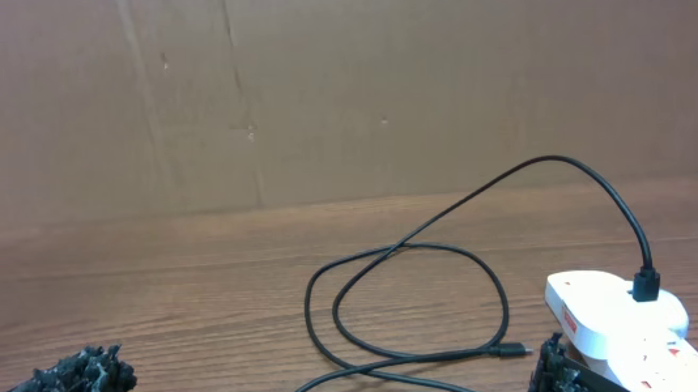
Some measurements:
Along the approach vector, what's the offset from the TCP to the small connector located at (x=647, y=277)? 162 millimetres
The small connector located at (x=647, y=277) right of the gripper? Yes
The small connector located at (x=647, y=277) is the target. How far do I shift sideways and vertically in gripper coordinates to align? Right by 207 millimetres and down by 79 millimetres
